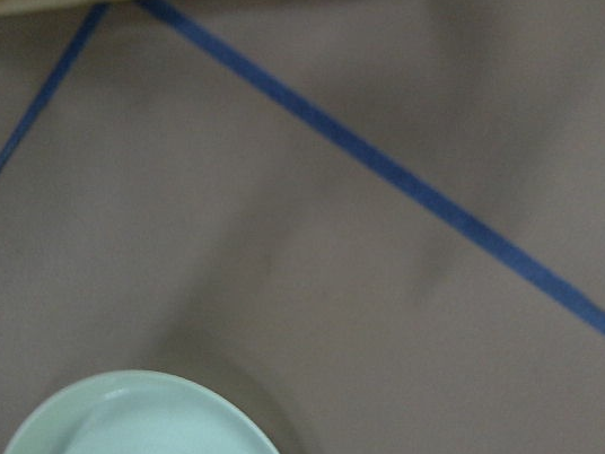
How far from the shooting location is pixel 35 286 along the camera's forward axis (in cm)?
30.1

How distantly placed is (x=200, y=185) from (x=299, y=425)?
0.136 metres

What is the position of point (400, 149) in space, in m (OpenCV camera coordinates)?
(0.049, -0.039, 0.264)

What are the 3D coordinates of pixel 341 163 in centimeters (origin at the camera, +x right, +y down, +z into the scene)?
(2.0, -3.3, 27.0)

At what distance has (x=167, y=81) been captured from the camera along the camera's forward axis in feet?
0.953

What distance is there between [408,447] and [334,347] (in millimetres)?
60

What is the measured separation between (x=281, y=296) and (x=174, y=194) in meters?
0.081

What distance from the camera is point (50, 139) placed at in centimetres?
30.2

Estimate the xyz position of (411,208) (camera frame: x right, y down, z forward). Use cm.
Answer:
(5.4, -0.9, 26.3)

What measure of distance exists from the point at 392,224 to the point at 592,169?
0.097m

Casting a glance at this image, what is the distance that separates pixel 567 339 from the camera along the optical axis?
25.0 cm

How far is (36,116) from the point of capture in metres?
0.304

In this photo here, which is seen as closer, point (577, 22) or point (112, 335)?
point (577, 22)

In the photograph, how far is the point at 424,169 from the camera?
0.261 m

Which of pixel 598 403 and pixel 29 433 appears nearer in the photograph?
pixel 598 403

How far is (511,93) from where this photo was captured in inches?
10.16

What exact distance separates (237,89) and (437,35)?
10.6cm

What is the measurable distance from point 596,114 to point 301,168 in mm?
143

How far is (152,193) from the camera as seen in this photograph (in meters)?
0.289

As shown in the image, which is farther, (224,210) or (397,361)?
(224,210)

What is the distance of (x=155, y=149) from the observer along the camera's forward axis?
29.0 centimetres
